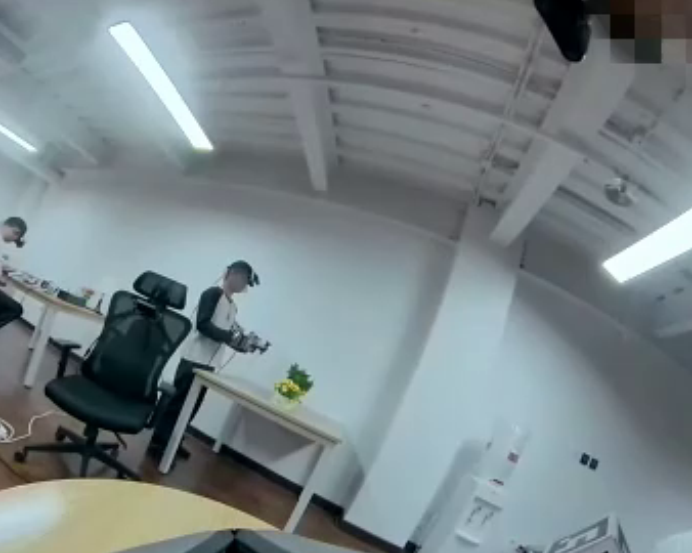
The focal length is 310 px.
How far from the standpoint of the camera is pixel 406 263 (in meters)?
2.829

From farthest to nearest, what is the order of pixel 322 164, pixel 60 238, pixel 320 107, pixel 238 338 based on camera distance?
pixel 60 238 → pixel 322 164 → pixel 320 107 → pixel 238 338

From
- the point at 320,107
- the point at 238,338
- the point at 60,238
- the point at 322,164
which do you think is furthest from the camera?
the point at 60,238

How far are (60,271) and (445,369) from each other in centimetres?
453.7

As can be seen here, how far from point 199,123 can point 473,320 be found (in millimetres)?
2512

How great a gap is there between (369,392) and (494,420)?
3.512 feet

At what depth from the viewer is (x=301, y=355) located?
8.505ft

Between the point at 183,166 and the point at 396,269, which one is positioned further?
the point at 183,166

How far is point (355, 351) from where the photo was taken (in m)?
2.600

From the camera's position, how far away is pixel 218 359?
196.9 centimetres

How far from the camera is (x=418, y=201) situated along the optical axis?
2981 millimetres

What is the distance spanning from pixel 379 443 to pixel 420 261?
1563 millimetres

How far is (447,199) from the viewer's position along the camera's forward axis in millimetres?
2988

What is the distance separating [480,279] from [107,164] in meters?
4.576

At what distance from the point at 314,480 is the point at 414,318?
5.157ft

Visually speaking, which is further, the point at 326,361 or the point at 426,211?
the point at 426,211

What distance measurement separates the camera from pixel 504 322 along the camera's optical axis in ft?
8.211

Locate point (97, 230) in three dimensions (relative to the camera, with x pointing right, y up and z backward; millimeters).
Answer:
(-2984, 784, -3148)

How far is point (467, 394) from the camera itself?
232.2cm

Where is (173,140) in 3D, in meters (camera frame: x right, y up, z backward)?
(-1.695, 1.561, -2.992)

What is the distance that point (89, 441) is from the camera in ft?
3.332

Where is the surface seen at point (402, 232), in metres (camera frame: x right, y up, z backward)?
(0.493, 0.388, -2.919)

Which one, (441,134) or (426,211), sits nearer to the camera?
(441,134)
